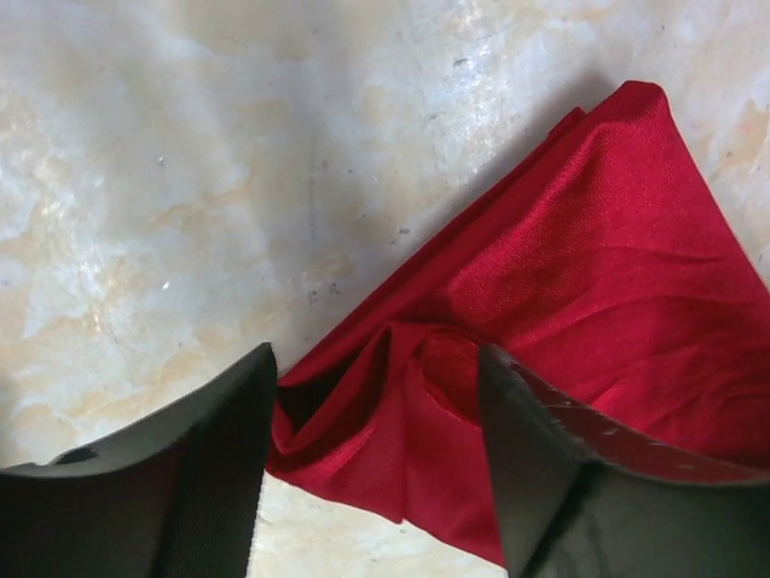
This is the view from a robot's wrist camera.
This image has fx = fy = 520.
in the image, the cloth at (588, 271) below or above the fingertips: above
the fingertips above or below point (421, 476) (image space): above
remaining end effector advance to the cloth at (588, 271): 3 cm
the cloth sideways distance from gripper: right 7 cm
